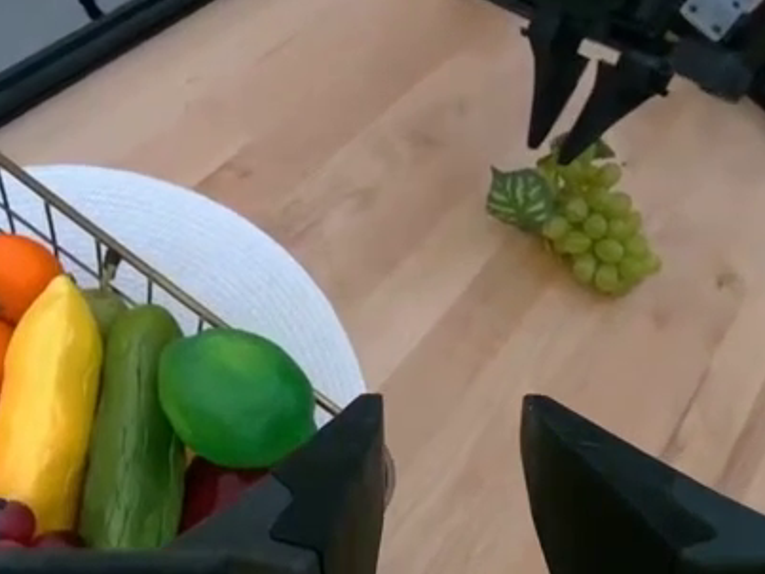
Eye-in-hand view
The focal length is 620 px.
forward gripper travel left to the banana seen at (38, 417)	11.4cm.
the cucumber seen at (133, 447) offset left or right of the jaws	Left 11.4cm.
the banana seen at (38, 417) side-to-side offset relative to the gripper	Left 14.9cm.
the cucumber seen at (133, 447) z distance from camera	24.3cm.
